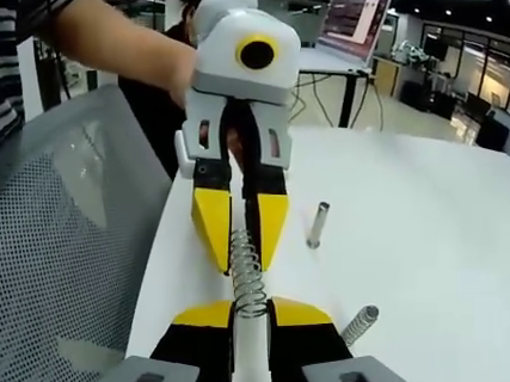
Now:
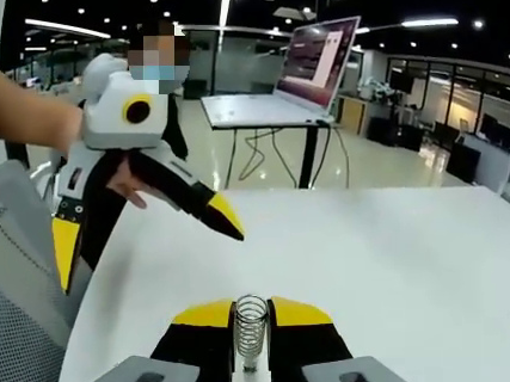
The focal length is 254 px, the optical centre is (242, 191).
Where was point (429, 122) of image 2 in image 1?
[461, 92]
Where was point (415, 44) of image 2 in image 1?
[450, 13]
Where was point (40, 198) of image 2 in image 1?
[129, 117]
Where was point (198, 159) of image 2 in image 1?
hidden
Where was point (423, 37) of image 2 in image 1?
[458, 6]
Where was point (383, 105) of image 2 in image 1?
[417, 70]
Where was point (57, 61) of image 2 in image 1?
hidden
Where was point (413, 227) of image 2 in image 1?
[438, 170]
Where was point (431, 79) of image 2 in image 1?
[466, 49]
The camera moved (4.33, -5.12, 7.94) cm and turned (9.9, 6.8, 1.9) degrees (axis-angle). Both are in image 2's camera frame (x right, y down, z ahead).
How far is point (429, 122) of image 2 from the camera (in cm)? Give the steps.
Same point in image 1: (461, 92)
Lens distortion: too large to triangulate
Depth by eye ≈ 384.8 cm
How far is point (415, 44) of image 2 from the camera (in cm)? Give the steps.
Same point in image 1: (450, 13)
Lens distortion: too large to triangulate
Depth by eye ≈ 370.1 cm
